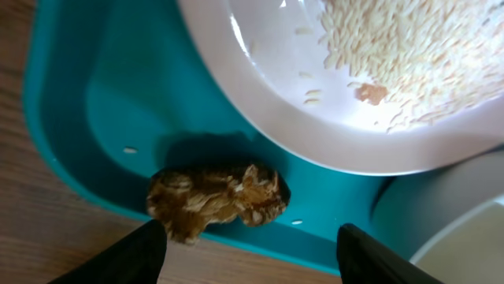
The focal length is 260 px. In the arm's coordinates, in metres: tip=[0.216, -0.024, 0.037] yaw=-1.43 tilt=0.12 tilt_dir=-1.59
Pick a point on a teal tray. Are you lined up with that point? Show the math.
Teal tray: pixel (123, 91)
Going straight down, the gripper lands at: (244, 191)
Offset right in the picture ~ -0.050 m
Offset up in the picture ~ 0.044 m
Picture right, in the arm's axes = (cos(yaw), sin(yaw)) = (cos(-1.43), sin(-1.43)) = (0.140, -0.990)
Picture up, in the arm's axes = (-sin(yaw), cos(yaw)) = (0.990, 0.140)
Move = offset right * picture right + offset up * picture up = -0.050 * (0.140, -0.990) + 0.044 * (0.990, 0.140) = (0.037, 0.056) m
Target = tip + move = (0.216, -0.024) + (0.037, 0.056) = (0.253, 0.032) m
Distance to move = sqrt(0.037**2 + 0.056**2) = 0.067 m
Lined up (within 0.02 m)? 0.067 >= 0.02, so no
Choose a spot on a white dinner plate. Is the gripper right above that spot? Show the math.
White dinner plate: pixel (256, 54)
Going straight down, the gripper lands at: (244, 191)
Offset right in the picture ~ 0.006 m
Offset up in the picture ~ 0.059 m
Picture right, in the arm's axes = (cos(yaw), sin(yaw)) = (cos(-1.43), sin(-1.43)) = (0.140, -0.990)
Picture up, in the arm's axes = (-sin(yaw), cos(yaw)) = (0.990, 0.140)
Move = offset right * picture right + offset up * picture up = 0.006 * (0.140, -0.990) + 0.059 * (0.990, 0.140) = (0.059, 0.002) m
Target = tip + move = (0.216, -0.024) + (0.059, 0.002) = (0.275, -0.022) m
Distance to move = sqrt(0.059**2 + 0.002**2) = 0.059 m
Lined up (within 0.02 m)? 0.059 >= 0.02, so no
